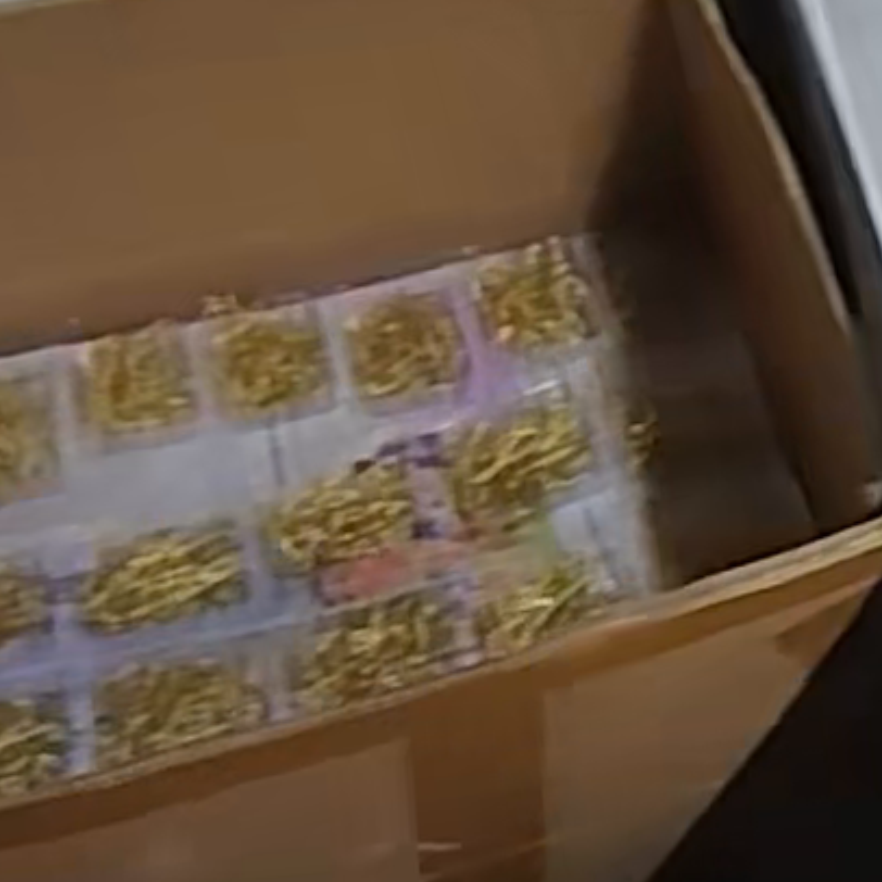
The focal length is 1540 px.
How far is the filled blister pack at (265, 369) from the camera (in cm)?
76.3
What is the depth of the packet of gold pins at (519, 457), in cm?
72.8
